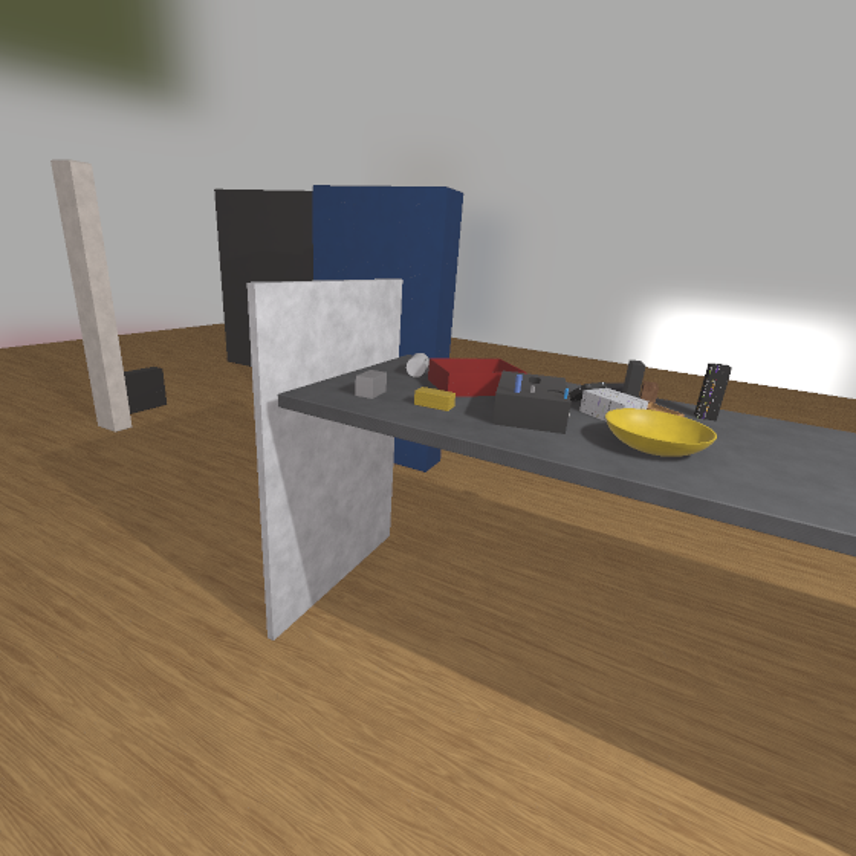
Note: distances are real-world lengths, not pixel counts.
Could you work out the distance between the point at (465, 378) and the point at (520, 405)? 20.4 cm
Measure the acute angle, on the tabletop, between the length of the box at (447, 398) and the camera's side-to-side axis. 23 deg
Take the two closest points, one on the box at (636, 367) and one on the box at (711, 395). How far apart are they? 12.2 cm
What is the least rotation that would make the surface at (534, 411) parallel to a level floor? 90 deg
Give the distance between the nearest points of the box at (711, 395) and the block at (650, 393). 8.5 cm
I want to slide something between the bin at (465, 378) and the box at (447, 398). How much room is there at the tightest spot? 5.9 cm
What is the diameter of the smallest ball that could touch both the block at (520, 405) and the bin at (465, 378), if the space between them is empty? 1.1 cm
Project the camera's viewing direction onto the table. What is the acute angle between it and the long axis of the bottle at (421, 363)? 6 deg
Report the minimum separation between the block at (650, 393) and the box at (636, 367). 2.0 cm
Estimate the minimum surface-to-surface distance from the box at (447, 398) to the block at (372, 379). 8.9 cm
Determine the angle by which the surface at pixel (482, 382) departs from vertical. 0 deg
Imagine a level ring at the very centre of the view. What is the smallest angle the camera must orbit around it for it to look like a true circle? 70 deg
